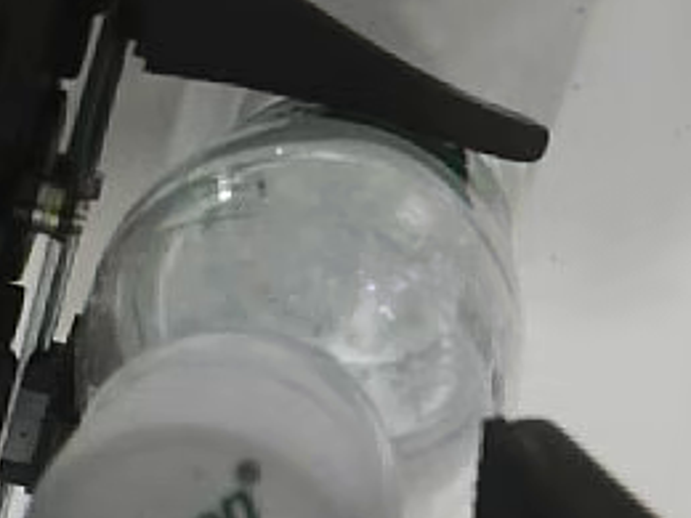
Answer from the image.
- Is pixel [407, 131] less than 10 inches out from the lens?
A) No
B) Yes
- B
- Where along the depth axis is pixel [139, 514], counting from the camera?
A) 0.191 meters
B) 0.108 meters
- B
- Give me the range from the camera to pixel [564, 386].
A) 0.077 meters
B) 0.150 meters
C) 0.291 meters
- C
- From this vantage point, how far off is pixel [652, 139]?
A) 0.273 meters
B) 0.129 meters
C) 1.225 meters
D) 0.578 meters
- A
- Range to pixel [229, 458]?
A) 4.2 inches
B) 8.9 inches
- A
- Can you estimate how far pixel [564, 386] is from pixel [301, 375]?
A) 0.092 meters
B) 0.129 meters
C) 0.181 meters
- C
